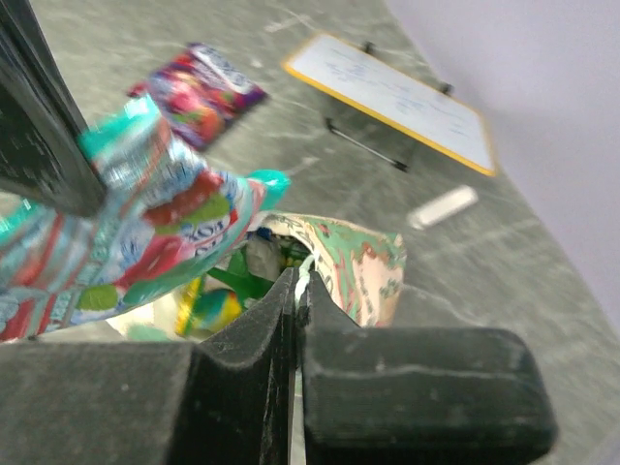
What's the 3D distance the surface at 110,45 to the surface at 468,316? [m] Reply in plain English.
About 0.667 m apart.
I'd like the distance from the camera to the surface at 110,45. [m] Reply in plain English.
About 0.553 m.
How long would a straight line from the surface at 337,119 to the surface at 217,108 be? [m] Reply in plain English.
About 0.185 m apart.
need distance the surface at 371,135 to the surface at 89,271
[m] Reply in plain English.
Approximately 0.523 m.
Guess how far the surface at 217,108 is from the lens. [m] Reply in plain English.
The depth is 0.531 m.
